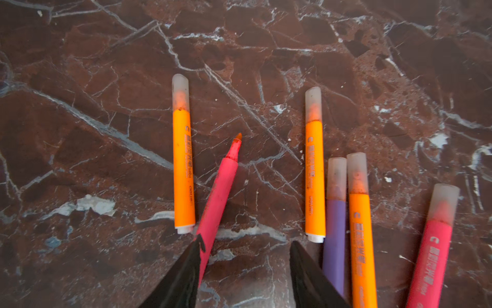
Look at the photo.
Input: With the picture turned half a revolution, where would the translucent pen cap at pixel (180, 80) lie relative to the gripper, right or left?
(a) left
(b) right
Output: b
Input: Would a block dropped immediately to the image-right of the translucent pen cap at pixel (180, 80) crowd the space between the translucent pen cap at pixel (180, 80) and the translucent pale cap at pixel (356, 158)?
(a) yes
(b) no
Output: a
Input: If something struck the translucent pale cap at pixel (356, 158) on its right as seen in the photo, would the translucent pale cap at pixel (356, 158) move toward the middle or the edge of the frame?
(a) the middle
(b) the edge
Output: a
